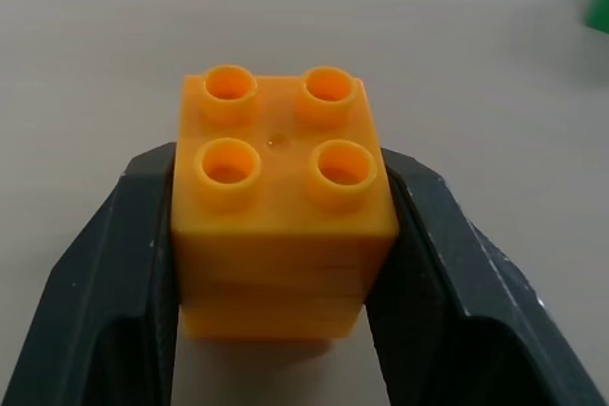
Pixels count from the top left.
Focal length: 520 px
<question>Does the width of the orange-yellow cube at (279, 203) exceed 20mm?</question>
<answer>yes</answer>
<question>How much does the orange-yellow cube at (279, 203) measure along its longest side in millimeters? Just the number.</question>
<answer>48</answer>
